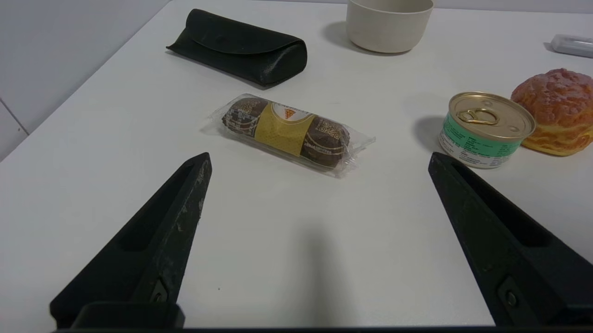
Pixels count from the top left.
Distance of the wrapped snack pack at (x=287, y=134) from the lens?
0.239 m from the camera.
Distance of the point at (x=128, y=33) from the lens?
0.421 m from the camera.
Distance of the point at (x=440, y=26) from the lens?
0.478 m from the camera.
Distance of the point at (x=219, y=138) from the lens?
0.272 m from the camera.
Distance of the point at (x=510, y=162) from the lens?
0.257 m from the camera.
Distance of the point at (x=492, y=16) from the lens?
0.515 m from the camera.
